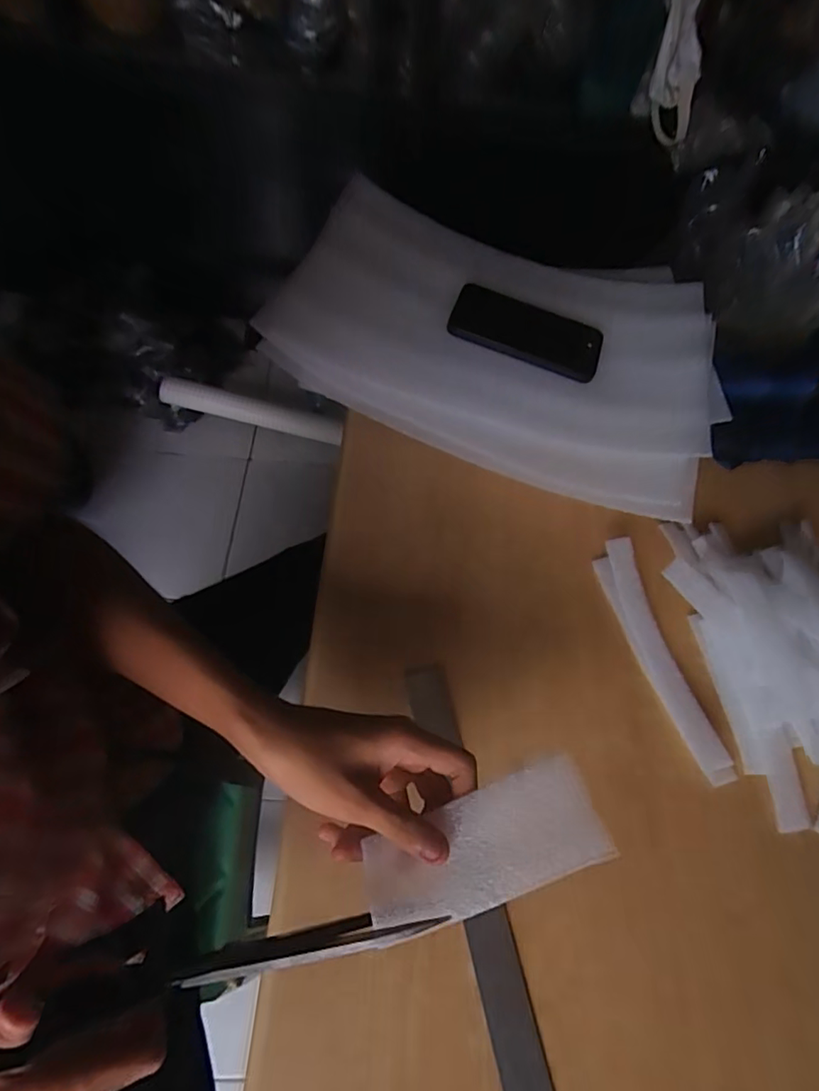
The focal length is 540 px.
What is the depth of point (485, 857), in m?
0.29
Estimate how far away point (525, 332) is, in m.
0.54
